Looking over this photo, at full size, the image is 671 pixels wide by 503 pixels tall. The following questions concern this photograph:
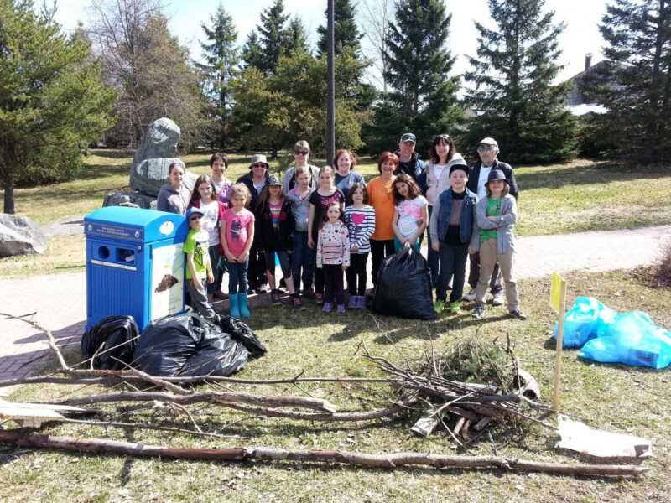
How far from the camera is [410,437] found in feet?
12.1

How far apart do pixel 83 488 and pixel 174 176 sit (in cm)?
355

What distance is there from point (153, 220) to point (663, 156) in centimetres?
2204

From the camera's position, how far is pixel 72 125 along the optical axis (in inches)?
713

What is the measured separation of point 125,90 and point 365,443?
25646 mm

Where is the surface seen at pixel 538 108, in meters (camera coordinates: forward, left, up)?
(24.86, -8.97, 6.31)

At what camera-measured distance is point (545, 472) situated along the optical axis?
3314mm

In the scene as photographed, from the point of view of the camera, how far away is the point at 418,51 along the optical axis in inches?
1112

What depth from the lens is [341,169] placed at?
6457 millimetres

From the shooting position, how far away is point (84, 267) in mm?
9172

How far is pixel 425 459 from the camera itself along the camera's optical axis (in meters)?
3.32

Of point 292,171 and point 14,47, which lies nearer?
point 292,171

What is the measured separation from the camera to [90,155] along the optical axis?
101ft

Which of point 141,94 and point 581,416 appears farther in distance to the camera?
point 141,94

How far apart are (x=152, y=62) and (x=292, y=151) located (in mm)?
8678

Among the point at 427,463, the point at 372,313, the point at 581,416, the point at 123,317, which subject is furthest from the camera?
the point at 372,313

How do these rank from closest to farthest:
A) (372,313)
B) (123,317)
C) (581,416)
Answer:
(581,416), (123,317), (372,313)

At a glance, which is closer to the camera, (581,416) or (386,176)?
(581,416)

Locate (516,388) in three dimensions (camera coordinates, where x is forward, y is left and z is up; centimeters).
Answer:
(404, -129, -98)

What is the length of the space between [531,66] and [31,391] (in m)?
25.7

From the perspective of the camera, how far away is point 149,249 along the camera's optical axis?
192 inches

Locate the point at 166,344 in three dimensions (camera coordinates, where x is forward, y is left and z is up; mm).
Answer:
(4465, 1339, -741)

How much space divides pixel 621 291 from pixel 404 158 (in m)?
3.28
